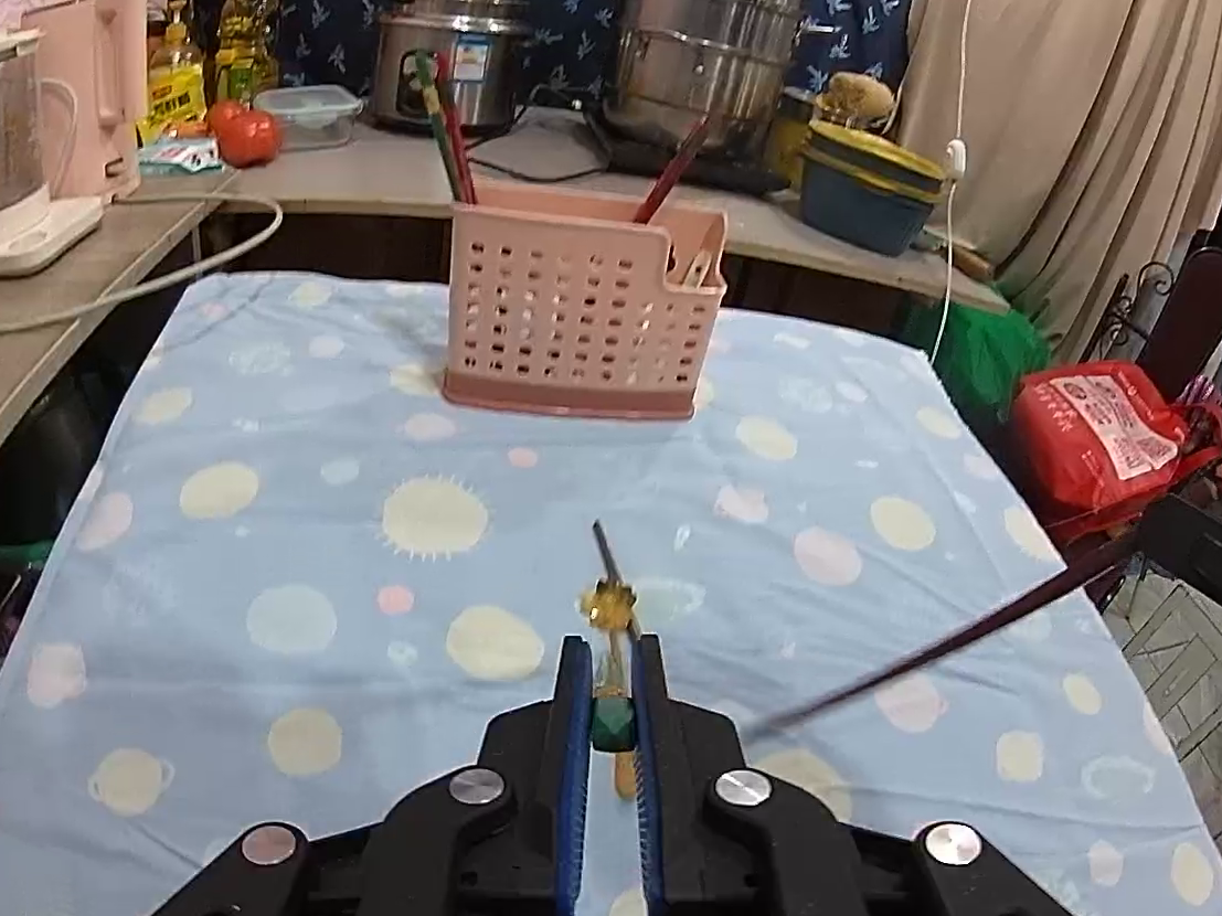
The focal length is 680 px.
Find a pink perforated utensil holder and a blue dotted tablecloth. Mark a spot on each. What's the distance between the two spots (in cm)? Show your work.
Pink perforated utensil holder: pixel (583, 315), depth ≈ 43.9 cm
Blue dotted tablecloth: pixel (346, 557), depth ≈ 35.1 cm
Gap in the image plane ≈ 19.7 cm
Depth gap = 43.9 − 35.1 = 8.8 cm
Distance = √(gap in the image plane² + depth gap²) = √(19.7² + 8.8²) = 21.6 cm
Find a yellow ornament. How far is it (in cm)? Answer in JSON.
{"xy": [607, 607], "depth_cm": 34.9}
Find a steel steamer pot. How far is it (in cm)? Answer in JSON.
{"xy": [710, 39], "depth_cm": 79.2}
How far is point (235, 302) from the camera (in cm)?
53.0
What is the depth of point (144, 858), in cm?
20.0
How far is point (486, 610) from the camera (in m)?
0.342
